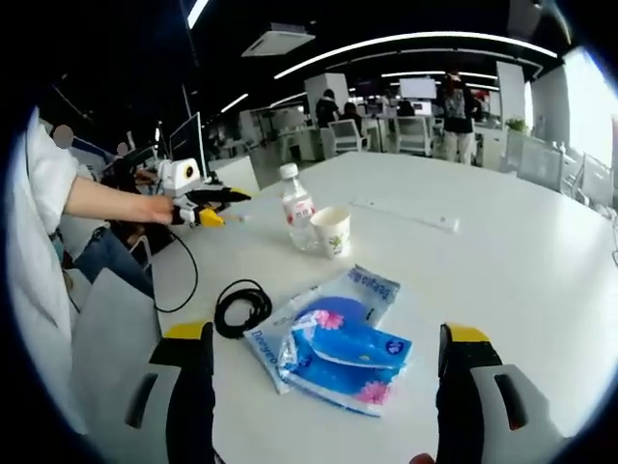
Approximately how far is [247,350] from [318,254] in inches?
8.96

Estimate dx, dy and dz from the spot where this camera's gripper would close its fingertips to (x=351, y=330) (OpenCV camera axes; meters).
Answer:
(0.025, 0.063, 0.109)

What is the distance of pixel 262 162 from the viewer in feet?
15.117

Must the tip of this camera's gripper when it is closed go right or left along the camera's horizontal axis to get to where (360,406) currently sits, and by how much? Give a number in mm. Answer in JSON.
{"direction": "right", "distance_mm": 30}

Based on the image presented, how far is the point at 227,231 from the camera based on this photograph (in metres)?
0.576

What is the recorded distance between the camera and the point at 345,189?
66.6 centimetres

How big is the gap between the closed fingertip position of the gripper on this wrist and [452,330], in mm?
73

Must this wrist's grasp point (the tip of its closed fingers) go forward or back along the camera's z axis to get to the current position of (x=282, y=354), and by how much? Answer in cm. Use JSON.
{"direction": "forward", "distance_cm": 7.7}

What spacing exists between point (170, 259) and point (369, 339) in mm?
608

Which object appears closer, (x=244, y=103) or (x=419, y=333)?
(x=419, y=333)

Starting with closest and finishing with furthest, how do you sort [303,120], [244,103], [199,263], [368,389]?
[368,389] < [199,263] < [244,103] < [303,120]

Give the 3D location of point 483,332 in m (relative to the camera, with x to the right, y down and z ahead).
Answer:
(0.222, 0.133, 0.193)

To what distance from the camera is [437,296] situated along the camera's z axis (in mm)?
267

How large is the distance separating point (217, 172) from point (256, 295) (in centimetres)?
189.9

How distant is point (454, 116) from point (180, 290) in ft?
9.251

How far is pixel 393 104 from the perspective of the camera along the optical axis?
2821 mm

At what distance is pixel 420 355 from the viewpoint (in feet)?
0.660

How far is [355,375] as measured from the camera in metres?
0.187

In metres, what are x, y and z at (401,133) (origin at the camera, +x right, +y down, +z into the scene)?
(1.047, -1.356, 2.328)

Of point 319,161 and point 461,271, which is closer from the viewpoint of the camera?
point 461,271

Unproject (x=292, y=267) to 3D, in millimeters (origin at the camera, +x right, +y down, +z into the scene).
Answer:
(-58, 61, 390)

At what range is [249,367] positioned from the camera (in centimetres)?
22.5

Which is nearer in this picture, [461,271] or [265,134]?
[461,271]

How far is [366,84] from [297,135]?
77.44 inches

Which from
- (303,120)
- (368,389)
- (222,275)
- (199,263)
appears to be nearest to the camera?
(368,389)

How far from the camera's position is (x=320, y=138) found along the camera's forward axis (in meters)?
3.941

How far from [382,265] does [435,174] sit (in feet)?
1.766
